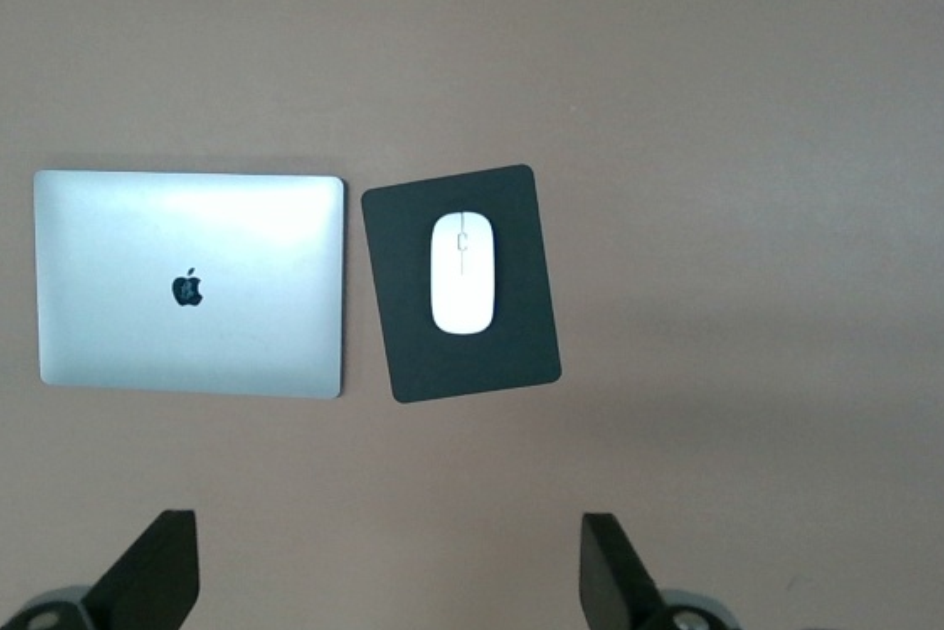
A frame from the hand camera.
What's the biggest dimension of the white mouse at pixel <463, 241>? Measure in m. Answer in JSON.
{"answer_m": 0.112}

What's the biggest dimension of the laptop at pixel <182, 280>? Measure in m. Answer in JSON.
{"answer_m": 0.305}

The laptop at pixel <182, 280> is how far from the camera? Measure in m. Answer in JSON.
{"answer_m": 0.627}

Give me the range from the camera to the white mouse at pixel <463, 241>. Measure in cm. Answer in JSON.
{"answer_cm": 60.0}

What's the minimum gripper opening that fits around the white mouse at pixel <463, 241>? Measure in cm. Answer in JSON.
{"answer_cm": 5.7}

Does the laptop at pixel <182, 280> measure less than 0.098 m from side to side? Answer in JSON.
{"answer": false}

